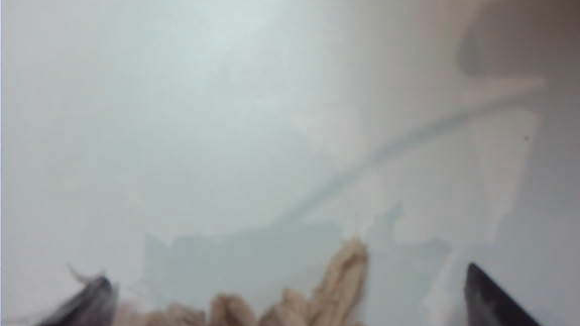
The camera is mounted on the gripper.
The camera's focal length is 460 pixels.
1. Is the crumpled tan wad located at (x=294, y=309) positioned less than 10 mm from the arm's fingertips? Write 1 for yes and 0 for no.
0
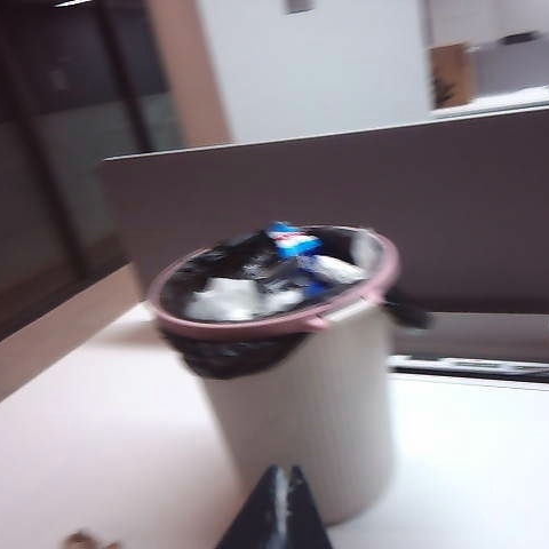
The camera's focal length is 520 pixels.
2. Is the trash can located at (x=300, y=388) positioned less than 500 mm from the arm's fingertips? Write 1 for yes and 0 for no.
1
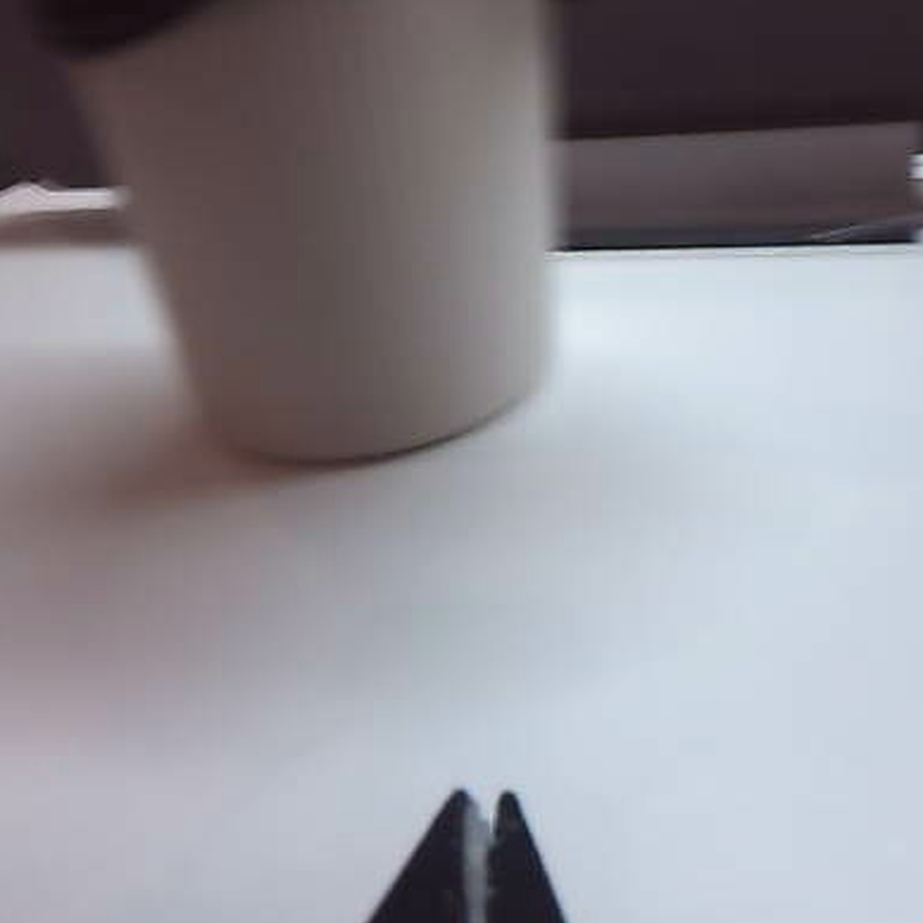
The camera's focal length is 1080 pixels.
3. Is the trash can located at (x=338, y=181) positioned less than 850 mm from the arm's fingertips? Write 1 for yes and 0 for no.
1
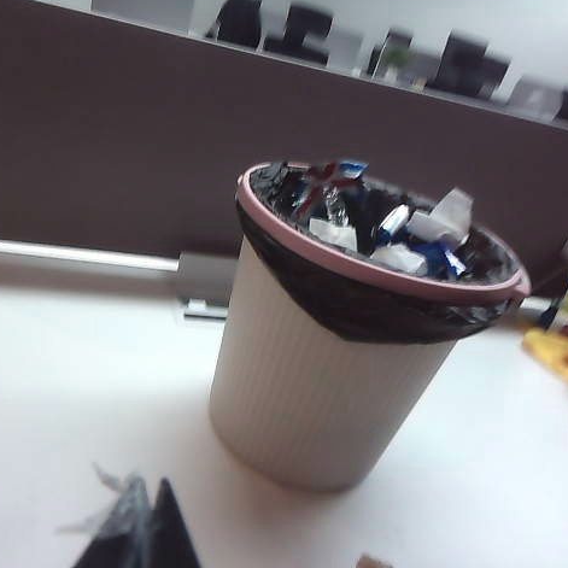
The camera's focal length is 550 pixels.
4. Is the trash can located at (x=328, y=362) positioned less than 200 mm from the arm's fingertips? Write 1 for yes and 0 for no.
0
